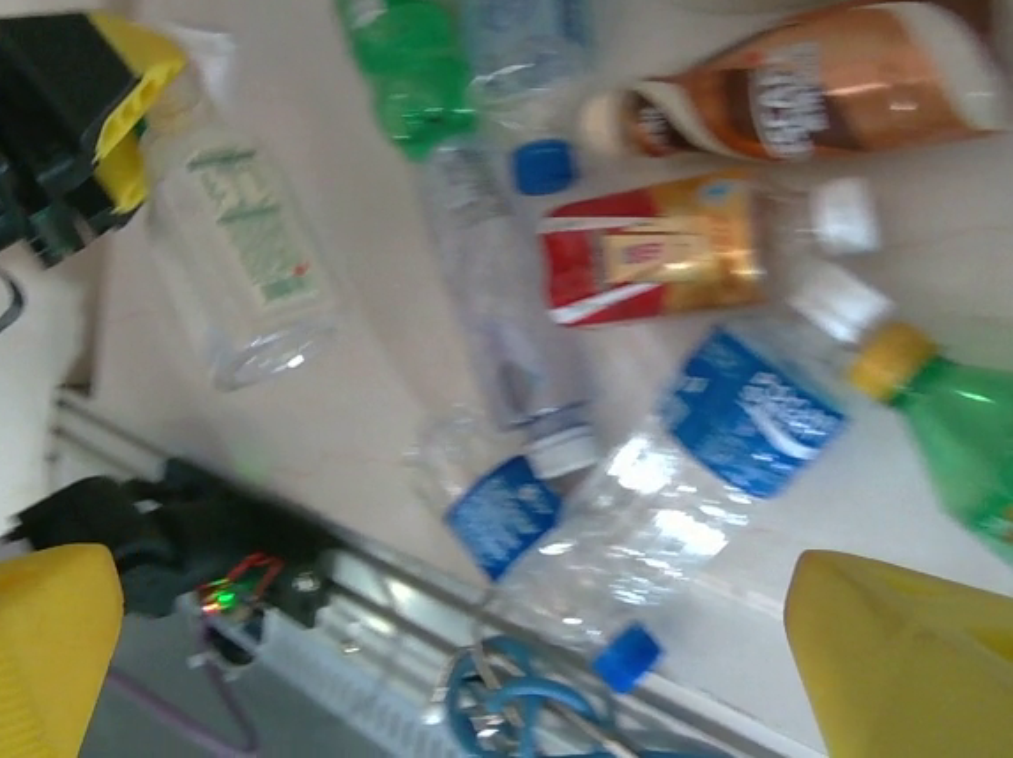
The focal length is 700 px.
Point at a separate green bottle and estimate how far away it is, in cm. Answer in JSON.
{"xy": [402, 34], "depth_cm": 37.3}
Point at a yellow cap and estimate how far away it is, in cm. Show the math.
Location: (897, 352)
Edge pixels: (860, 389), (919, 330)
Span in pixels = √((919 − 860)² + (389 − 330)²) = 83 px
Actual span ≈ 2.9 cm
Distance = focal length × actual span / span in pixels = 700 × 2.9 / 83 = 24.5 cm
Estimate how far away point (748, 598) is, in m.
0.316
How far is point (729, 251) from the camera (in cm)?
27.1
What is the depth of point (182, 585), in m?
0.456
